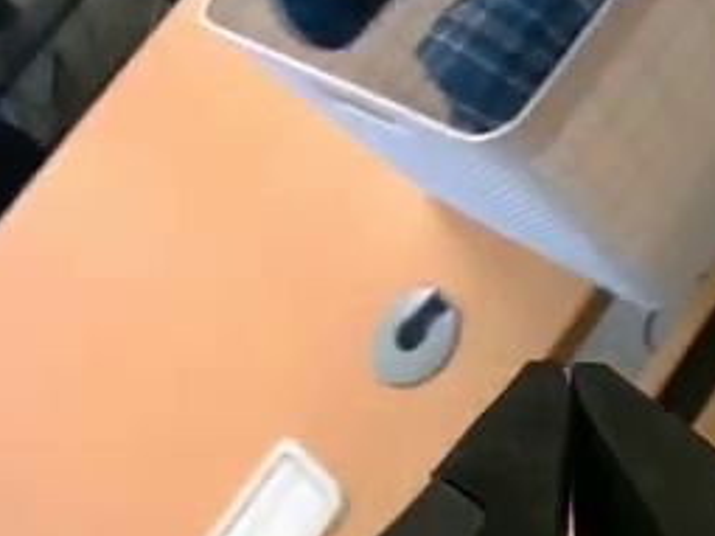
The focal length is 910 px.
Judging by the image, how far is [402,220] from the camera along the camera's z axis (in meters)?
0.71

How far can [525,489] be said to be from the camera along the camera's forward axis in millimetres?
71

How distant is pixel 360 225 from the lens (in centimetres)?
73.5

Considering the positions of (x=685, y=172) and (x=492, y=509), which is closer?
(x=492, y=509)

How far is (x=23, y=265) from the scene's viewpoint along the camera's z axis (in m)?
1.04

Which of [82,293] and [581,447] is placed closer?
[581,447]

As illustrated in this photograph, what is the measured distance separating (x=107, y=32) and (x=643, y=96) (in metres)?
2.54

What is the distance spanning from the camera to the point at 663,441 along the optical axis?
7.8cm

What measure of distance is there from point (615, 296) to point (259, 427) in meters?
0.29

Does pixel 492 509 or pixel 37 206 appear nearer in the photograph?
pixel 492 509

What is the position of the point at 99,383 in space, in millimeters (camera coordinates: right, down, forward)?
(-224, 102, 850)

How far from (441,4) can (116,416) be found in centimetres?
44.3

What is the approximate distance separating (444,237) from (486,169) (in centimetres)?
24.9

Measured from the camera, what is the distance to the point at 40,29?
2.62 metres

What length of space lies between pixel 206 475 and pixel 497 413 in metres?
0.65

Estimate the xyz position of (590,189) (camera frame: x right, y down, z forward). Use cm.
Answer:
(11.1, -3.7, 41.8)

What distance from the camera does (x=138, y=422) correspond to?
0.79 meters

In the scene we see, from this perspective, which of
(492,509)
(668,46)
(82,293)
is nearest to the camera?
(492,509)

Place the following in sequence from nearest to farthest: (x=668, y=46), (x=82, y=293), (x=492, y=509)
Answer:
(x=492, y=509), (x=668, y=46), (x=82, y=293)

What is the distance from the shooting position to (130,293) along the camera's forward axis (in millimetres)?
891

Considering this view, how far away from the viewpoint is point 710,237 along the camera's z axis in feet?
1.62

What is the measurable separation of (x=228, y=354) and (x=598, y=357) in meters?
0.33

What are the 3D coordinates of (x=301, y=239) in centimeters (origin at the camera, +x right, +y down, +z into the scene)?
(-4.3, -2.4, 77.1)
